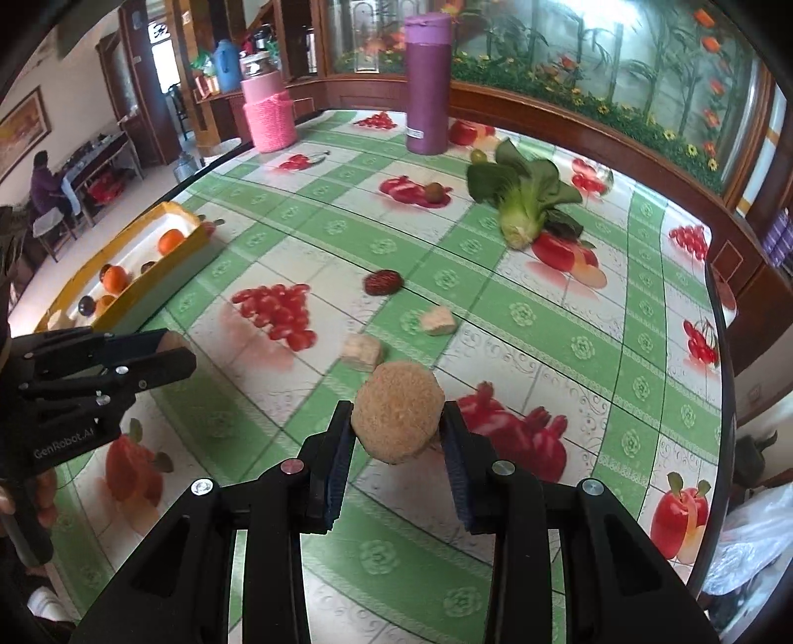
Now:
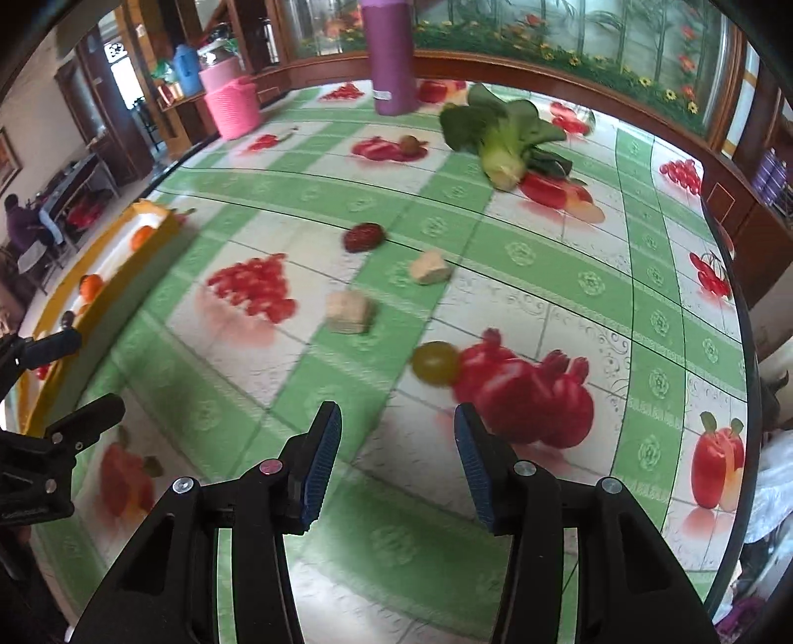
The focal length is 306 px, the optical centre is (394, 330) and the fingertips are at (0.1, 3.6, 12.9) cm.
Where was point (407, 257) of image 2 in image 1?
[420, 307]
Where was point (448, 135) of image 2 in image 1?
[472, 188]
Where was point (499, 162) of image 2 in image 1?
[515, 223]
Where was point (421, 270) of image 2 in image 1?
[431, 324]
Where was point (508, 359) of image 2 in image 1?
[497, 410]
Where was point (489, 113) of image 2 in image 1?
[512, 172]
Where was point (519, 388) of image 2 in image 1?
[503, 437]
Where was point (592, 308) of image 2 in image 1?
[579, 371]
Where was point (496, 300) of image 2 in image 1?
[494, 357]
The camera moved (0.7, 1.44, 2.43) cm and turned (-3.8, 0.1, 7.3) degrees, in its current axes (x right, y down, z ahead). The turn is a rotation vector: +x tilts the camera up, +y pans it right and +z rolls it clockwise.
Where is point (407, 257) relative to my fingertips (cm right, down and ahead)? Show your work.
In image 1: (420, 307)
Lens distortion: small
Without the rotation = (420, 307) rotated by (3.8, -0.1, -7.3) degrees = (415, 283)
Shift in y = 283 - 257 = 26 px
Pixels from centre = 283 - 330 = -47 px
Depth = (focal length · move down - pixels from centre · move ahead) / shift = (306 · 1.44 - (-47) · 2.43) / 26 = (440.64 - (-114.21)) / 26 = 554.85 / 26 = 21.3 cm
Right of the camera = (x - centre x) · depth / focal length = (407 - 394) · 21.3 / 306 = 0.9 cm
Down from the camera = (y - centre y) · depth / focal length = (257 - 330) · 21.3 / 306 = -5.1 cm
From the fingertips = (right, down, depth) - fingertips = (0.9, -5.1, 21.3) - (0.1, 3.6, 12.9) = (0.8, -8.7, 8.4) cm
Between the fingers? no
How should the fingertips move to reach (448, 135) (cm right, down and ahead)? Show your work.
In image 1: (472, 188)
Lens distortion: too large to triangulate
Depth ≈ 25.3 cm
Right of the camera ≈ 5.4 cm
Down from the camera ≈ -19.2 cm
From the fingertips = (right, down, depth) - fingertips = (5.4, -19.2, 25.3) - (0.1, 3.6, 12.9) = (5.3, -22.8, 12.4) cm
Between the fingers? no
